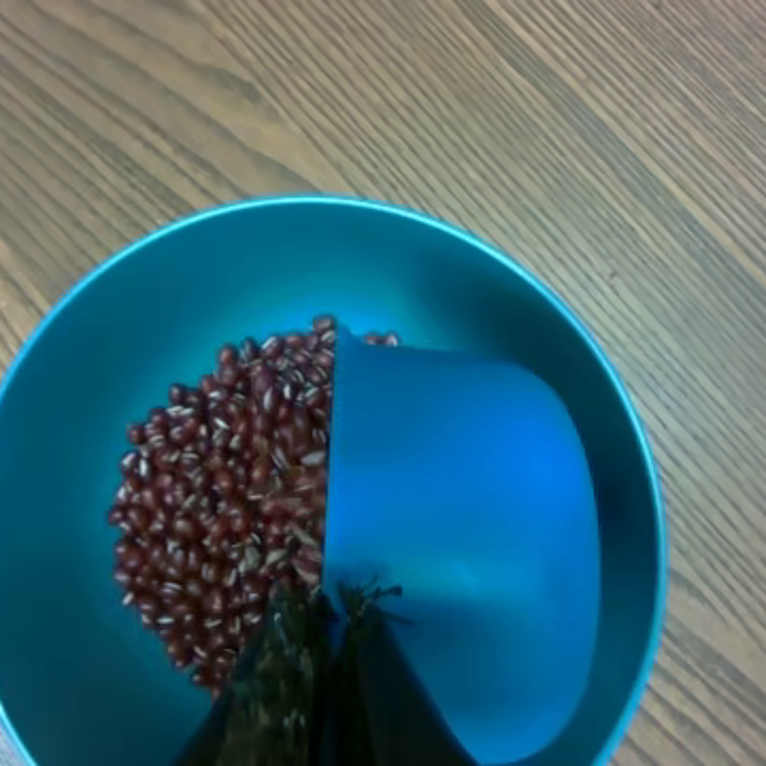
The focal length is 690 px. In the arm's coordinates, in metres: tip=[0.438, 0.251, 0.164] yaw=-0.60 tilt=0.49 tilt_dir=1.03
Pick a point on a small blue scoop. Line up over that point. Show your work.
Small blue scoop: at (462, 511)
Where the gripper would land: (358, 497)
Error right in the image ≈ 0.019 m
Error up in the image ≈ 0.014 m (as if seen from straight overhead; perspective puts the point's pixel below the landing spot)
Image right, in the arm's axes = (cos(yaw), sin(yaw)) = (cos(-0.60), sin(-0.60)) = (0.825, -0.565)
Image up, in the arm's axes = (-sin(yaw), cos(yaw)) = (0.565, 0.825)
Move = error right × image right + error up × image up = 0.019 × (0.825, -0.565) + 0.014 × (0.565, 0.825) = (0.024, 0.001) m
Goal = tip + move = (0.438, 0.251) + (0.024, 0.001) = (0.462, 0.252) m
Distance to move = √(0.024² + 0.001²) = 0.024 m
Already lined up (within 0.02 m)? 0.024 ≥ 0.02, so no
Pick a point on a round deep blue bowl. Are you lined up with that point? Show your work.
Round deep blue bowl: at (258, 264)
Where the gripper would land: (358, 497)
Error right in the image ≈ -0.027 m
Error up in the image ≈ 0.073 m
Image right, in the arm's axes = (cos(yaw), sin(yaw)) = (cos(-0.60), sin(-0.60)) = (0.825, -0.565)
Image up, in the arm's axes = (-sin(yaw), cos(yaw)) = (0.565, 0.825)
Move = error right × image right + error up × image up = -0.027 × (0.825, -0.565) + 0.073 × (0.565, 0.825) = (0.019, 0.075) m
Goal = tip + move = (0.438, 0.251) + (0.019, 0.075) = (0.457, 0.326) m
Distance to move = √(0.019² + 0.075²) = 0.077 m
Lined up (within 0.02 m)? 0.077 ≥ 0.02, so no
